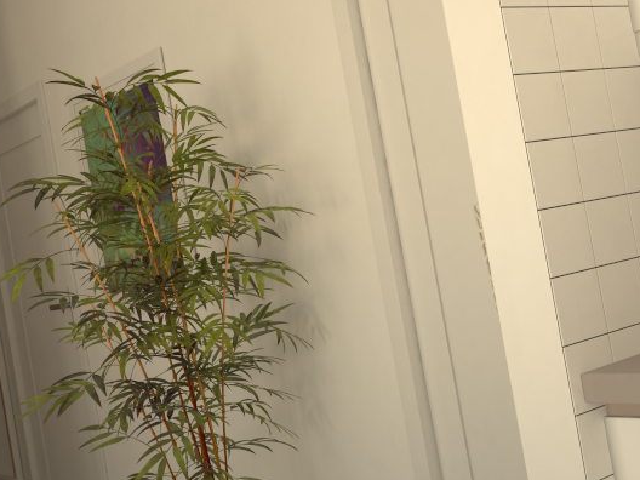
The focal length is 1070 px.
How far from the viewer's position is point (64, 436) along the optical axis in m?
4.98

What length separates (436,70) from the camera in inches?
101

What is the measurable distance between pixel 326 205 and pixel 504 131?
4.90 ft

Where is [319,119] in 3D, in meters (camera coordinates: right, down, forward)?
(0.00, -0.33, 2.94)

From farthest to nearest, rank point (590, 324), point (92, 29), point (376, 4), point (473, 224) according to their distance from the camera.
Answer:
point (92, 29), point (376, 4), point (473, 224), point (590, 324)

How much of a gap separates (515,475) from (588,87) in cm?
127

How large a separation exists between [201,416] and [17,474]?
276 cm

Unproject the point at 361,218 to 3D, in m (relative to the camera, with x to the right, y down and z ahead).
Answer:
(0.11, -0.06, 2.85)

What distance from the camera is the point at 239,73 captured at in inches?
128

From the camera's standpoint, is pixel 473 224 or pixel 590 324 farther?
pixel 473 224

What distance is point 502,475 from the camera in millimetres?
2591

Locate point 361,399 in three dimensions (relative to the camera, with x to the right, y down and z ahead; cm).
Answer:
(12, 43, 297)

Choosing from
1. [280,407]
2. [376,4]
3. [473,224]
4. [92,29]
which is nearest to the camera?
[473,224]

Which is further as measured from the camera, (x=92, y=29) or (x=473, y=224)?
(x=92, y=29)

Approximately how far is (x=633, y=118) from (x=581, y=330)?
35 cm

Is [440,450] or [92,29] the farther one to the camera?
[92,29]

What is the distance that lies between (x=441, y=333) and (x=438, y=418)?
229mm

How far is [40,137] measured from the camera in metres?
4.73

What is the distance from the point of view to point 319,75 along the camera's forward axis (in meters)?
2.92

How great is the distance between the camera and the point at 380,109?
9.07 feet

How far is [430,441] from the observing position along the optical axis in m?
2.77

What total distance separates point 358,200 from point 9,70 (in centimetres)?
253

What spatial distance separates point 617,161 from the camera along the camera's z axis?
1573 mm
